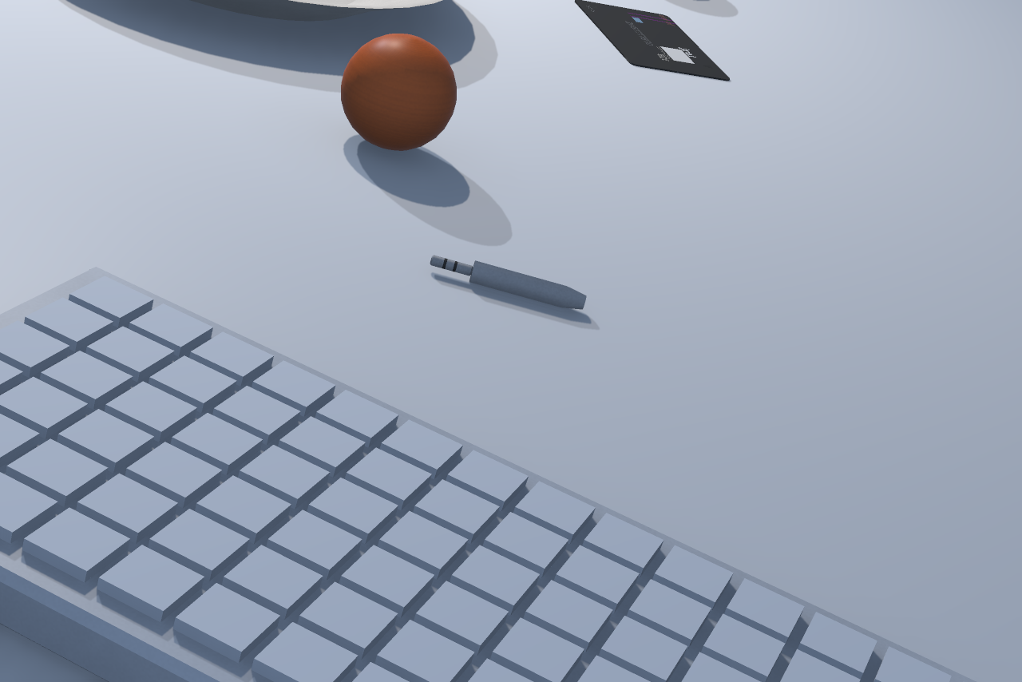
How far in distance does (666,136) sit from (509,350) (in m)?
0.242

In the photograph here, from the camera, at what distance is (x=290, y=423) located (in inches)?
17.69

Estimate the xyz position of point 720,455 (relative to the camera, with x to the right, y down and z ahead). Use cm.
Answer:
(6.2, 3.4, 52.9)

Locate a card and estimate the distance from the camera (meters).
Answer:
[651,40], 0.882 meters

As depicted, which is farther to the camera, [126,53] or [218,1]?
[218,1]

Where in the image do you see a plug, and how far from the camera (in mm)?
[515, 283], 582 mm

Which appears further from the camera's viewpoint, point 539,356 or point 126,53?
point 126,53

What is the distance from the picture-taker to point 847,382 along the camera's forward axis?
0.598 metres

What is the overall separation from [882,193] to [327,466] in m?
0.411

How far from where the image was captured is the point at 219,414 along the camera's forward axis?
44.3cm

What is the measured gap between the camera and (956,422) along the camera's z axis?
1.948ft

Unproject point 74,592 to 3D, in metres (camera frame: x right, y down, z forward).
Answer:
(-0.090, 0.052, 0.371)

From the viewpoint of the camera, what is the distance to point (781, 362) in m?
0.597

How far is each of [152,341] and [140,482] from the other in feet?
0.206

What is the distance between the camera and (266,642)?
14.71 inches

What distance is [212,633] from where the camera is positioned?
14.43 inches

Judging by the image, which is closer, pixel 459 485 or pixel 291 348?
pixel 459 485

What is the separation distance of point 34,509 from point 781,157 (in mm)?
468

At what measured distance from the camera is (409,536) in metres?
0.417
